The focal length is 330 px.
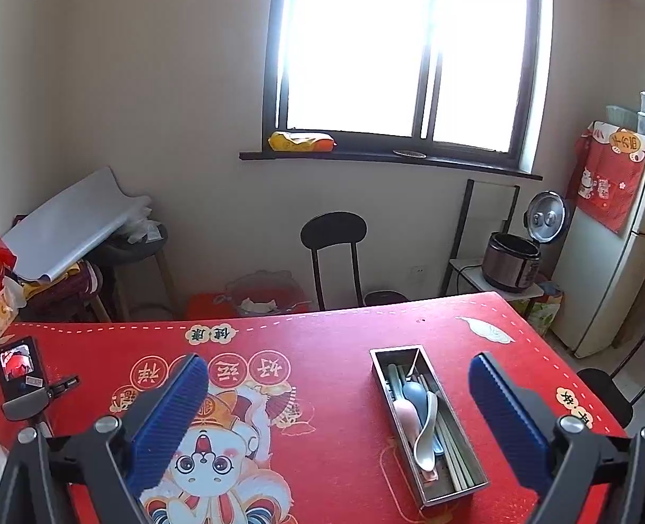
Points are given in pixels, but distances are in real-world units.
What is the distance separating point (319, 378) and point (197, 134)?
1.001m

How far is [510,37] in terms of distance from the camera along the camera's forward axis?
4.046 ft

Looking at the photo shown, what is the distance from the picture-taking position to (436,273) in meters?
1.672

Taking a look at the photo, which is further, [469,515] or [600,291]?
[600,291]

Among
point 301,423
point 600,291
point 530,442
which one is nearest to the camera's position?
point 530,442

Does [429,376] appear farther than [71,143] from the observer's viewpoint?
No

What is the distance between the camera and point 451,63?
50.10 inches

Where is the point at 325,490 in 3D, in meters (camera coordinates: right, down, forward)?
(0.000, 0.296, 0.350)

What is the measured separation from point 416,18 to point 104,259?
1.584 metres

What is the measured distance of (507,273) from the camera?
1.312 m

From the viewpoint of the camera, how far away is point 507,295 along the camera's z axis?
1.331m

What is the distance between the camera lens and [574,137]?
1.414 meters

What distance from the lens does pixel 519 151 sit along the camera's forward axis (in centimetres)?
156.1

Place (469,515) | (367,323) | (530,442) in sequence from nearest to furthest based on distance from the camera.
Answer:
(530,442), (469,515), (367,323)

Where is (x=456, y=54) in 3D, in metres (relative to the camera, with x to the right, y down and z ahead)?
(0.633, -1.012, 1.252)

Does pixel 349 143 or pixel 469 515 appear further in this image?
pixel 349 143

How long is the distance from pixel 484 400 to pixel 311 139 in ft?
4.014

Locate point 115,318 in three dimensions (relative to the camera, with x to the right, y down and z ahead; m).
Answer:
(-0.788, 0.208, 1.048)

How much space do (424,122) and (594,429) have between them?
139.3 centimetres

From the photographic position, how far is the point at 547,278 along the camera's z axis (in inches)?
70.70

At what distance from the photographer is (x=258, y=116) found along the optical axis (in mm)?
1130

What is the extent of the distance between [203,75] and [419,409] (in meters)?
1.220

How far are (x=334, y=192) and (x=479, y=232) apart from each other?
0.849 meters
